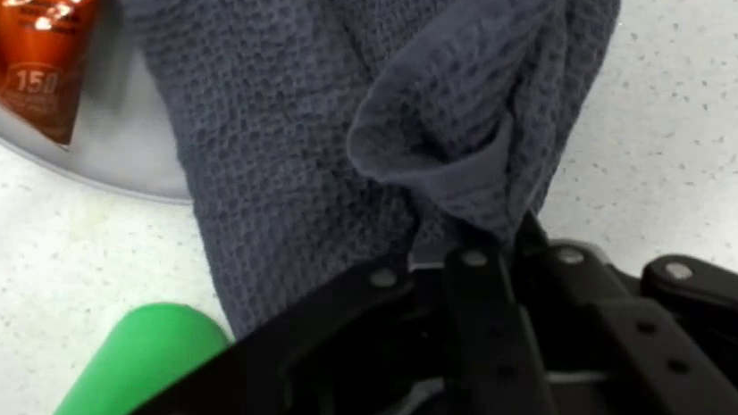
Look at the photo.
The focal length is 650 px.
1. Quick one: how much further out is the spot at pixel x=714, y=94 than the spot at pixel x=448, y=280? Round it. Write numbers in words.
fifteen centimetres
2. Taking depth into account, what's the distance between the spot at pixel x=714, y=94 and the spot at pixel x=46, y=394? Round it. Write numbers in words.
thirty-five centimetres
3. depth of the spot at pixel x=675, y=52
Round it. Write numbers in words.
twenty-five centimetres
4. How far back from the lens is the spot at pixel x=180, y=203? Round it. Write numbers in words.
twenty-seven centimetres
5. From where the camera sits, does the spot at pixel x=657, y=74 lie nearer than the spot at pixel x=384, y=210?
no
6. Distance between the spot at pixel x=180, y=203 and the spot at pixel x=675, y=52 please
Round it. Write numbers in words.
twenty-one centimetres
